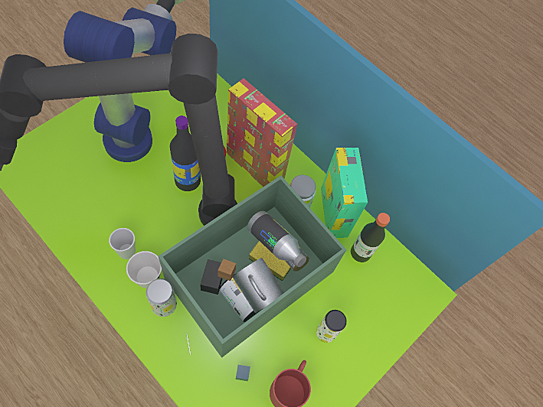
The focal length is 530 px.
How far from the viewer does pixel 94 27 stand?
45.39 inches

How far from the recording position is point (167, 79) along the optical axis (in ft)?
3.092

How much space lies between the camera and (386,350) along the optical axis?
138.4cm

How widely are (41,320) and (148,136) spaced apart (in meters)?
1.100

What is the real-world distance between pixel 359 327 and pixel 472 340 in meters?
1.152

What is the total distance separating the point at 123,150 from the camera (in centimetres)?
153.6

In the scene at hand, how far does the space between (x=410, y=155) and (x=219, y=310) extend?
672 mm

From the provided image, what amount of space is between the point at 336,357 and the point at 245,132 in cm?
63.4

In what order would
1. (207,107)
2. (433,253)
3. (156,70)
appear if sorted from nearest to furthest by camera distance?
(156,70) → (207,107) → (433,253)

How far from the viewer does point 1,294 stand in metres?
2.221

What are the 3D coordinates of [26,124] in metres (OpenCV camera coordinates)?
(-0.526, -0.170, 1.127)

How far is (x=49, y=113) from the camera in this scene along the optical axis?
2.637 meters

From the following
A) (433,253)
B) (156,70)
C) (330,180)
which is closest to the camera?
(156,70)

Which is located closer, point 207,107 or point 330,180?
point 207,107

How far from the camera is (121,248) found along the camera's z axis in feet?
4.711

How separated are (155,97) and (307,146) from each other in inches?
21.70

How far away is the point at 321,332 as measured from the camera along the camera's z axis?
1.330 metres

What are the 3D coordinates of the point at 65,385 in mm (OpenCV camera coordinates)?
(-814, 722, 2088)

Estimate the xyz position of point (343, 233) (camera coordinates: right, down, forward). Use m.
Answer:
(0.202, 0.085, 1.487)

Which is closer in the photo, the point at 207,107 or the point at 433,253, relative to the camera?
the point at 207,107

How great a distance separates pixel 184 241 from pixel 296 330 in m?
0.377

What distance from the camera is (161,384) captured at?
1.296m

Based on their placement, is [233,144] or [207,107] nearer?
[207,107]
